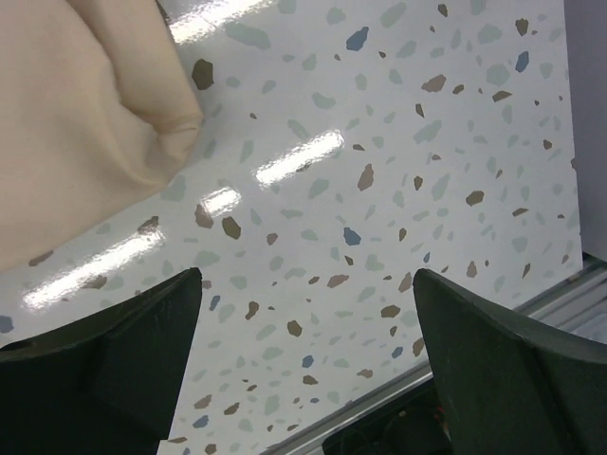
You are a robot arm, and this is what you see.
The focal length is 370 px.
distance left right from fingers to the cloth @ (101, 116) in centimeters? 13.4cm to the left
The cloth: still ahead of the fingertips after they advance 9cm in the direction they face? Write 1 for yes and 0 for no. 1
